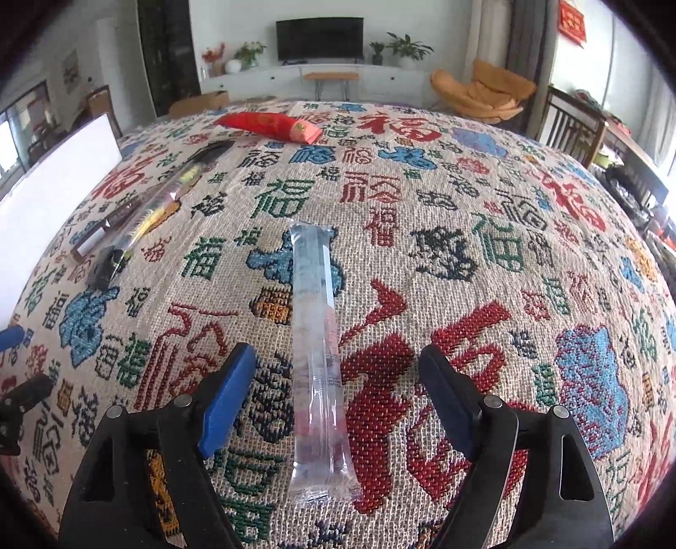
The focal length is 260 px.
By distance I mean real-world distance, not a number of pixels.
A straight line from pixel (454, 379) to pixel (156, 89) would be 145.8 in long.
A straight line from pixel (358, 151) to pixel (462, 127) would be 9.4 in long.
A straight line from pixel (546, 174) to pixel (212, 429) would be 17.5 in long.
